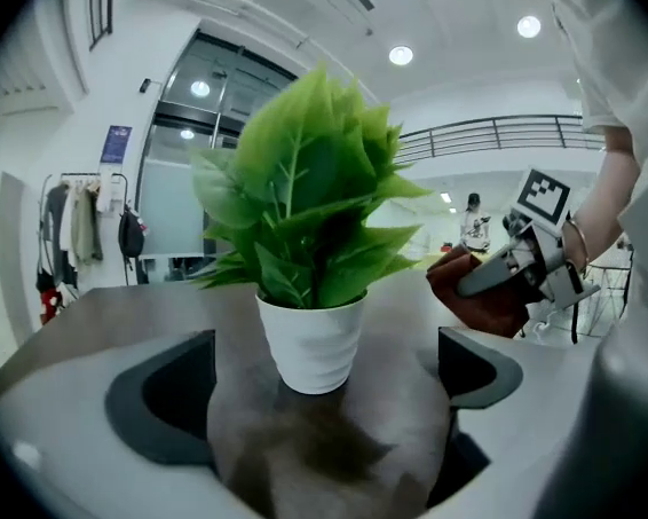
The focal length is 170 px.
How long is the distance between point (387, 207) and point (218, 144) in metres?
4.475

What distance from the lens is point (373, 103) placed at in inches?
135.12

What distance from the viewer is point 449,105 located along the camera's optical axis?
2.550 metres

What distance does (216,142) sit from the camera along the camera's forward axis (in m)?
1.971

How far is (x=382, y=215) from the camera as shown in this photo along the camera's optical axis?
15.284 feet

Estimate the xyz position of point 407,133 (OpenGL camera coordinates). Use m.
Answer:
(2.019, 3.104, -3.369)

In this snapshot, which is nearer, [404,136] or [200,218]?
[200,218]

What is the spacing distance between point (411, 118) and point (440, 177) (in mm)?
1781

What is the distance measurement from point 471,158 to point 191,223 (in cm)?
503.5

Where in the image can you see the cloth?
(474, 301)

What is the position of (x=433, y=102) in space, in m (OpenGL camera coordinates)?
(2.623, 3.819, -2.788)

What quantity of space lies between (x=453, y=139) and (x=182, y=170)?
4987 millimetres

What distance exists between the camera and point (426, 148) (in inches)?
123.06

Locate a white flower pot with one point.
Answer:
(314, 344)

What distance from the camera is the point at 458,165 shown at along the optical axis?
2.697 meters

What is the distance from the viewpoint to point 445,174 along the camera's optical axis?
2910mm

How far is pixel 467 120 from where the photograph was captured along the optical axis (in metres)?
2.354

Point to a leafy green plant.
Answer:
[307, 206]
